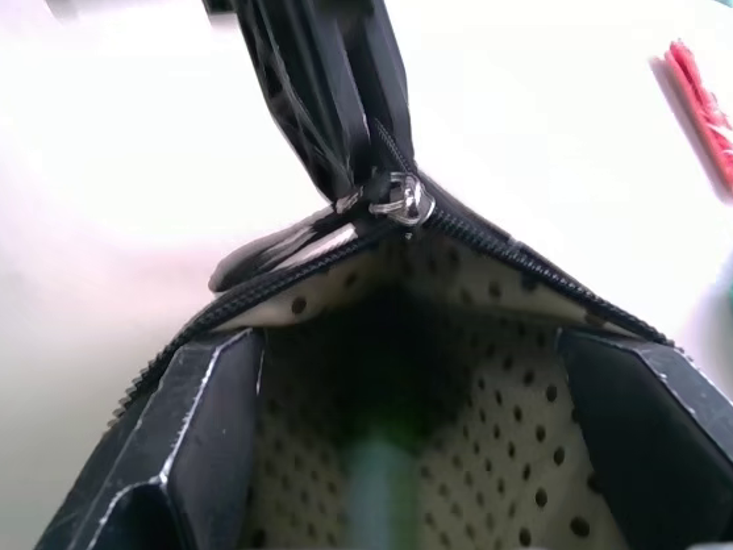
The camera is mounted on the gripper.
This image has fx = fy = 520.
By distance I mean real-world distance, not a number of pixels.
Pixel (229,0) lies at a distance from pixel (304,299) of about 0.073 m.
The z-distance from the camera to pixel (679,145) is 0.384 m.
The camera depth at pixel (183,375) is 0.066 m.
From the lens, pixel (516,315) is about 0.096 m away.
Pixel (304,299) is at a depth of 0.090 m.
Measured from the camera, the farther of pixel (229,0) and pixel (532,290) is pixel (229,0).
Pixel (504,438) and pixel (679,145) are 0.368 m apart.
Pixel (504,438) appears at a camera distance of 0.109 m.
